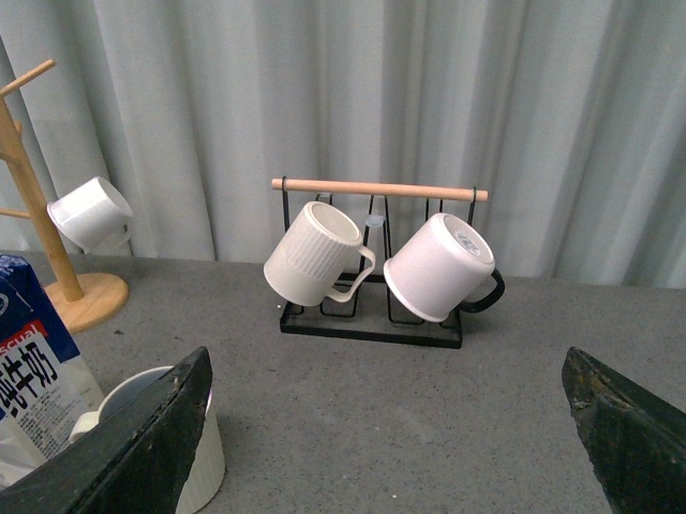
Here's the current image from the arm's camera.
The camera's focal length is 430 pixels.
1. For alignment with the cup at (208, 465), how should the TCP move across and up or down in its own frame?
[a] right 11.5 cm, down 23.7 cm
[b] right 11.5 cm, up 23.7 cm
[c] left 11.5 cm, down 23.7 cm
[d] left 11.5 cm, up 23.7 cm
[c]
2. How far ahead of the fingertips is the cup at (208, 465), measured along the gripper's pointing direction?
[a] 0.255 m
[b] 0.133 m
[b]
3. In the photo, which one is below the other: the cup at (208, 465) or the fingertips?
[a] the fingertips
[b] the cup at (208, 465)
[b]
